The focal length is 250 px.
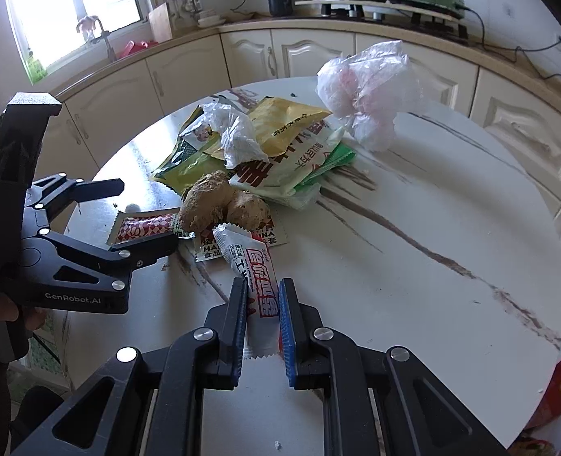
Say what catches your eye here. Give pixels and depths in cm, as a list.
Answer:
- round white marble-veined bench (405, 253): 16.3 cm

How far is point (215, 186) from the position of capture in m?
0.172

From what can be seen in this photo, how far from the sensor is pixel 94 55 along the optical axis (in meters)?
0.960

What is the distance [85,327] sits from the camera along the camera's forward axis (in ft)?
0.460

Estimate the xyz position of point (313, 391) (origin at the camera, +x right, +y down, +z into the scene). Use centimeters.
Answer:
(1.9, 8.7, 11.4)

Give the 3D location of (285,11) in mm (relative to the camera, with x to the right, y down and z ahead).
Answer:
(64, -1323, 1120)

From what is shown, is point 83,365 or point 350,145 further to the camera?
point 350,145

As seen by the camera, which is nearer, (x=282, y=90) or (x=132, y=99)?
(x=282, y=90)

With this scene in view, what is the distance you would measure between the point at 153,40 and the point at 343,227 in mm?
1762

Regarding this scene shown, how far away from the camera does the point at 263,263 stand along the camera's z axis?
0.428 ft

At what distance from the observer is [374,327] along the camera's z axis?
13.3cm

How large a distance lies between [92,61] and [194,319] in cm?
176.0

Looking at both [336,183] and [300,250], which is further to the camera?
[336,183]

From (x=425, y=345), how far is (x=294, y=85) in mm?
419

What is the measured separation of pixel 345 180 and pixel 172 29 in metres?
1.430

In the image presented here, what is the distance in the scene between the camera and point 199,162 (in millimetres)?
209

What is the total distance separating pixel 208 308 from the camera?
0.495 ft

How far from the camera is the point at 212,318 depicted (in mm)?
88
